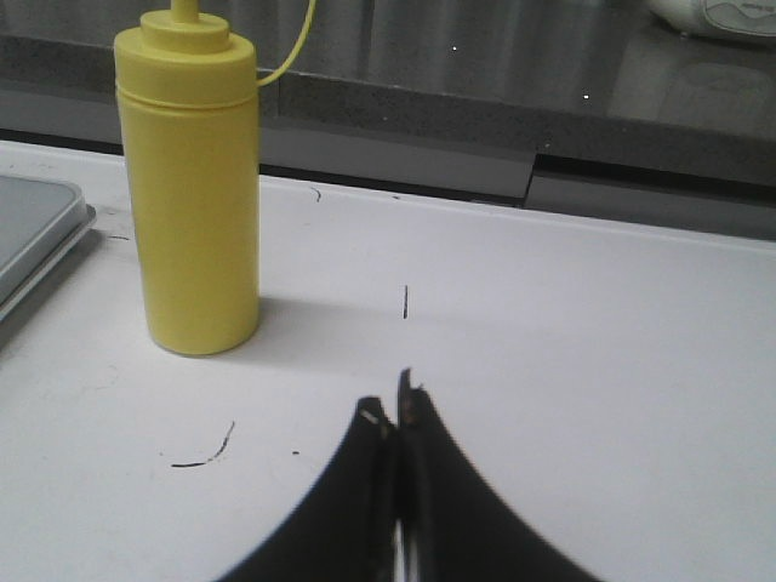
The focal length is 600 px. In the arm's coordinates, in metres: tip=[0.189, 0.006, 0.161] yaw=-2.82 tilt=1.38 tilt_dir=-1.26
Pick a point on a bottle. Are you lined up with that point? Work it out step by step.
Bottle: pixel (195, 195)
Where the gripper would land, going straight down: below the picture
Error right in the picture ~ -0.090 m
Error up in the picture ~ 0.175 m
Picture right, in the arm's axes = (cos(yaw), sin(yaw)) = (cos(-2.82), sin(-2.82)) = (-0.949, -0.316)
Picture up, in the arm's axes = (-sin(yaw), cos(yaw)) = (0.316, -0.949)
Move = error right * picture right + error up * picture up = -0.090 * (-0.949, -0.316) + 0.175 * (0.316, -0.949) = (0.141, -0.138) m
Goal = tip + move = (0.189, 0.006) + (0.141, -0.138) = (0.330, -0.132) m
Length of the move = sqrt(0.141**2 + (-0.138)**2) = 0.197 m
Lined up (within 0.02 m)? 0.197 >= 0.02, so no
